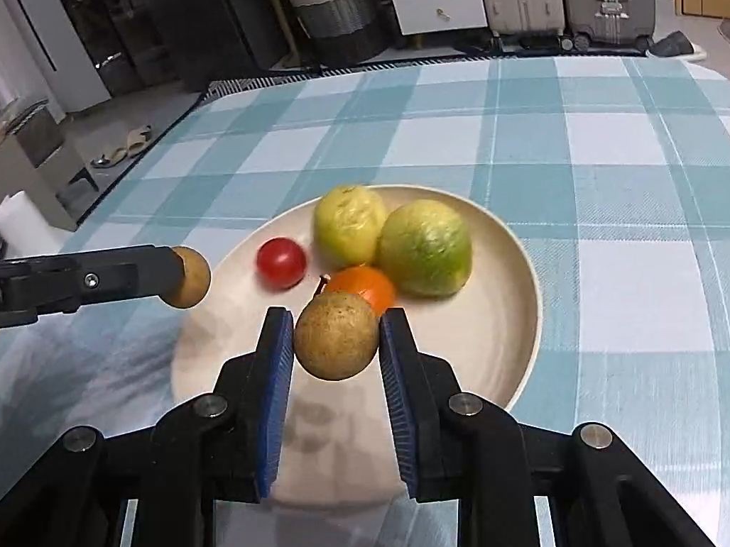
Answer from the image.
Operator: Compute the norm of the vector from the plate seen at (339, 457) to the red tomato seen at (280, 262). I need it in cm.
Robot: About 12.9 centimetres, straight-line.
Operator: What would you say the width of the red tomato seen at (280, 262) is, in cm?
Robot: The red tomato seen at (280, 262): about 3.2 centimetres.
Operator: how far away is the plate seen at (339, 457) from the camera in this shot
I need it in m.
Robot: It's roughly 0.195 metres from the lens.
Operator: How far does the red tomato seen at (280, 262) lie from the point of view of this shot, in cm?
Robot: The depth is 27.8 centimetres.
